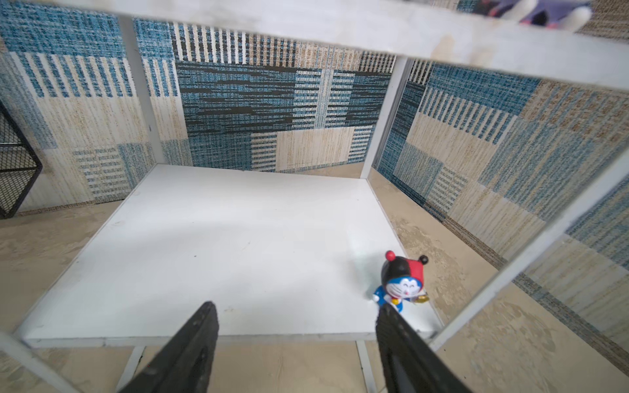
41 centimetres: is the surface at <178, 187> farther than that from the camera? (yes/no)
No.
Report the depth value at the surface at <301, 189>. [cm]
Around 28.3 centimetres.
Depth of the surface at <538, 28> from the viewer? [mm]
It's roughly 61 millimetres from the lens.
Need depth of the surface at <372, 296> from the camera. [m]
Looks like 0.178 metres.
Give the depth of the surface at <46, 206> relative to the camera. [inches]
About 17.0 inches from the camera.
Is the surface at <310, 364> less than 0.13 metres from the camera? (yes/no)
No.
